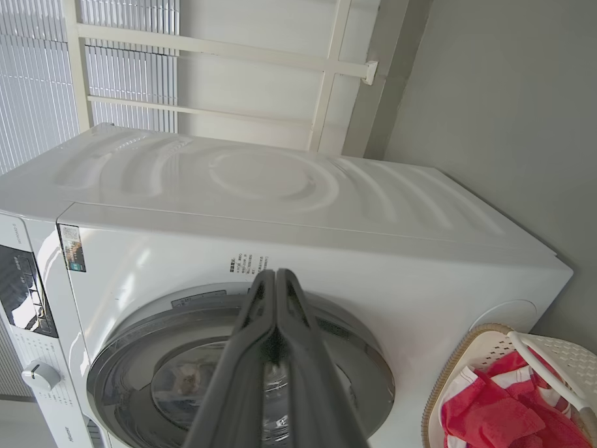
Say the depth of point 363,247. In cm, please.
41.9 cm
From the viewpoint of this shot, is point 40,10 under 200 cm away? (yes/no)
Yes
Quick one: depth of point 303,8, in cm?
105.3 cm
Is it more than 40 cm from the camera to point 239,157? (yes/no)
Yes
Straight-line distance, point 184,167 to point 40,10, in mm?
988 mm
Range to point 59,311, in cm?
41.4 cm
